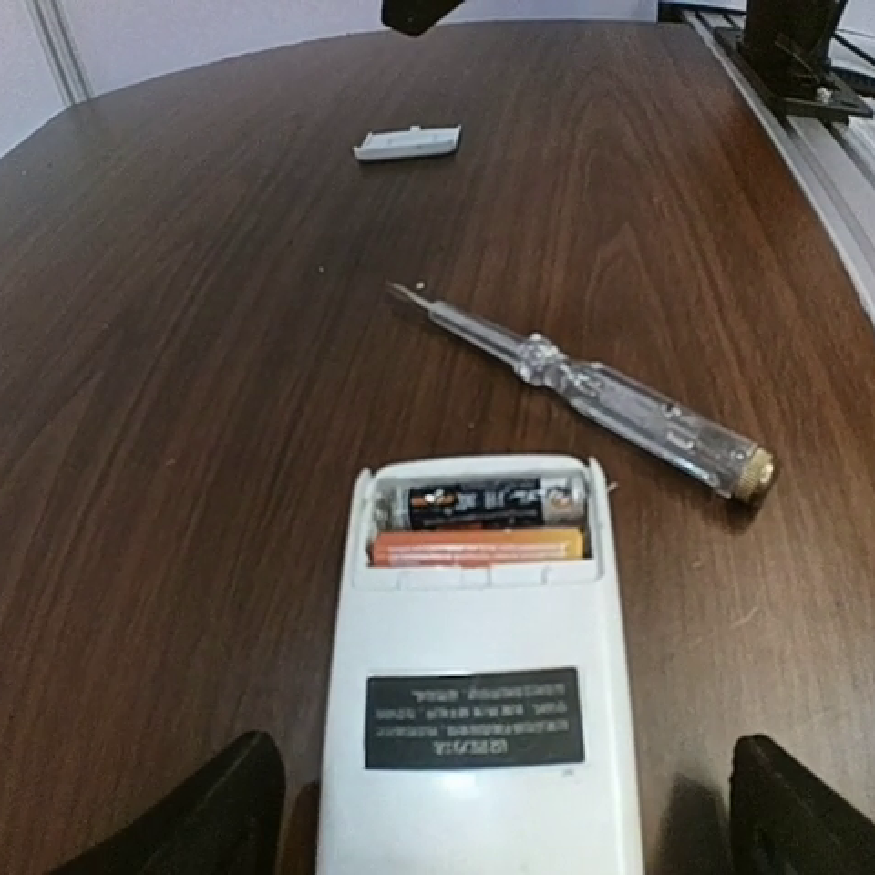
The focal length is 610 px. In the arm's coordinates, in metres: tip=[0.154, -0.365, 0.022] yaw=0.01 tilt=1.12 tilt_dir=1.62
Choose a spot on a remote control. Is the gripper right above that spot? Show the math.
Remote control: at (480, 711)
Going straight down, the gripper lands at: (505, 773)
Gap right in the picture ~ -0.004 m
Gap up in the picture ~ 0.010 m
Picture right, in the arm's axes = (cos(yaw), sin(yaw)) = (cos(0.01), sin(0.01)) = (1.000, 0.010)
Picture up, in the arm's axes = (-sin(yaw), cos(yaw)) = (-0.010, 1.000)
Move = gap right * picture right + gap up * picture up = -0.004 * (1.000, 0.010) + 0.010 * (-0.010, 1.000) = (-0.004, 0.010) m
Target = tip + move = (0.154, -0.365) + (-0.004, 0.010) = (0.150, -0.355) m
Distance to move = sqrt((-0.004)**2 + 0.010**2) = 0.011 m
Lined up (within 0.02 m)? 0.011 < 0.02, so yes
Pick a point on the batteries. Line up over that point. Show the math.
Batteries: at (483, 520)
Going straight down, the gripper lands at: (505, 773)
Gap right in the picture ~ -0.004 m
Gap up in the picture ~ 0.052 m
Picture right, in the arm's axes = (cos(yaw), sin(yaw)) = (cos(0.01), sin(0.01)) = (1.000, 0.010)
Picture up, in the arm's axes = (-sin(yaw), cos(yaw)) = (-0.010, 1.000)
Move = gap right * picture right + gap up * picture up = -0.004 * (1.000, 0.010) + 0.052 * (-0.010, 1.000) = (-0.005, 0.052) m
Target = tip + move = (0.154, -0.365) + (-0.005, 0.052) = (0.149, -0.313) m
Distance to move = sqrt((-0.005)**2 + 0.052**2) = 0.052 m
Lined up already (within 0.02 m)? 0.052 >= 0.02, so no
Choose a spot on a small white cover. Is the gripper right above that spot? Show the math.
Small white cover: at (407, 141)
Going straight down, the gripper lands at: (505, 773)
Gap right in the picture ~ -0.050 m
Gap up in the picture ~ 0.280 m
Picture right, in the arm's axes = (cos(yaw), sin(yaw)) = (cos(0.01), sin(0.01)) = (1.000, 0.010)
Picture up, in the arm's axes = (-sin(yaw), cos(yaw)) = (-0.010, 1.000)
Move = gap right * picture right + gap up * picture up = -0.050 * (1.000, 0.010) + 0.280 * (-0.010, 1.000) = (-0.053, 0.280) m
Target = tip + move = (0.154, -0.365) + (-0.053, 0.280) = (0.101, -0.085) m
Distance to move = sqrt((-0.053)**2 + 0.280**2) = 0.285 m
Lined up (within 0.02 m)? 0.285 >= 0.02, so no
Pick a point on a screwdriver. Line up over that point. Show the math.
Screwdriver: at (593, 387)
Going straight down, the gripper lands at: (505, 773)
Gap right in the picture ~ 0.022 m
Gap up in the picture ~ 0.095 m
Picture right, in the arm's axes = (cos(yaw), sin(yaw)) = (cos(0.01), sin(0.01)) = (1.000, 0.010)
Picture up, in the arm's axes = (-sin(yaw), cos(yaw)) = (-0.010, 1.000)
Move = gap right * picture right + gap up * picture up = 0.022 * (1.000, 0.010) + 0.095 * (-0.010, 1.000) = (0.021, 0.095) m
Target = tip + move = (0.154, -0.365) + (0.021, 0.095) = (0.175, -0.270) m
Distance to move = sqrt(0.021**2 + 0.095**2) = 0.097 m
Lined up already (within 0.02 m)? 0.097 >= 0.02, so no
